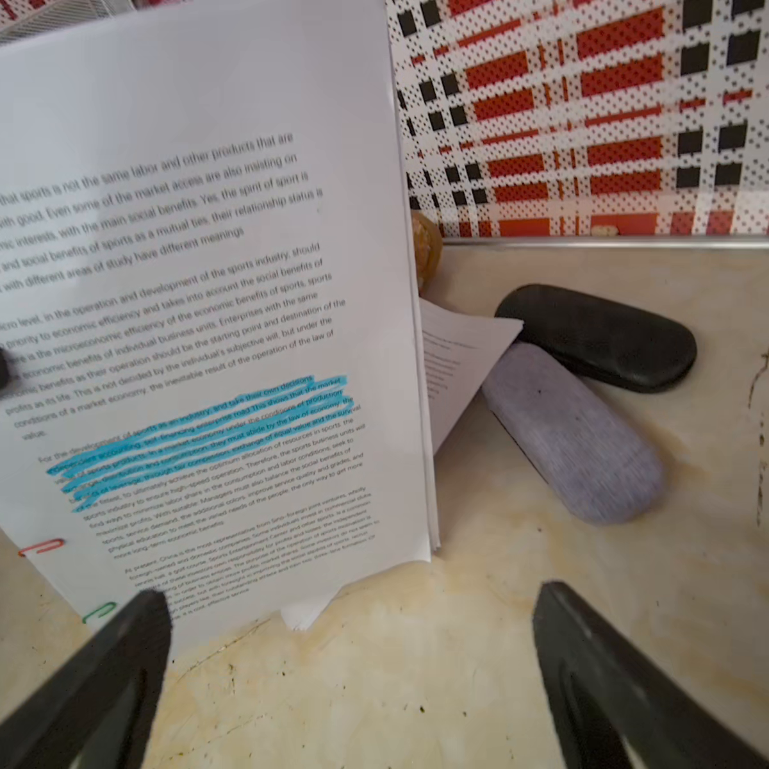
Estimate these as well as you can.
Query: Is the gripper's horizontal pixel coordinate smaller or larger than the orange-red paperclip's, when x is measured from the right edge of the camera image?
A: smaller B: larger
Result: A
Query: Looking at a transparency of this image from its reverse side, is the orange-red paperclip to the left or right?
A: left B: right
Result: B
